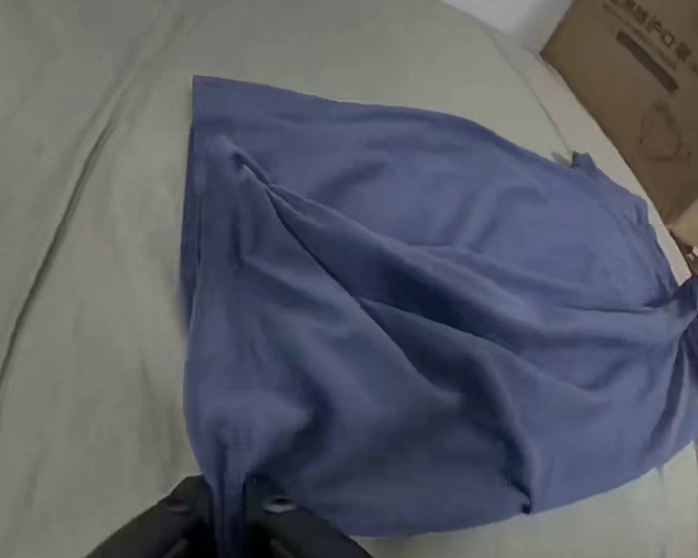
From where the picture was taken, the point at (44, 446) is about 0.106 m away.
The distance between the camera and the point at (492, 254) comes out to 0.283 m.
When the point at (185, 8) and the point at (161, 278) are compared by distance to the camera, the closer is the point at (161, 278).
